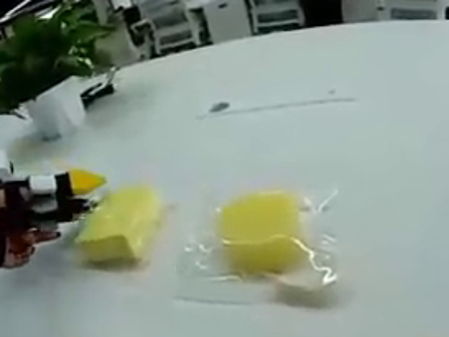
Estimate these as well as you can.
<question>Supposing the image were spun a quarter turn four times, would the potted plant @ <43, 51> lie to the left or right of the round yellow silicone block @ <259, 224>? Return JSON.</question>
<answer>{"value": "left"}</answer>
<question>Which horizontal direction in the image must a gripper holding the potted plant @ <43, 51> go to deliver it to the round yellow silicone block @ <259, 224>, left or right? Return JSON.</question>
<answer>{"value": "right"}</answer>
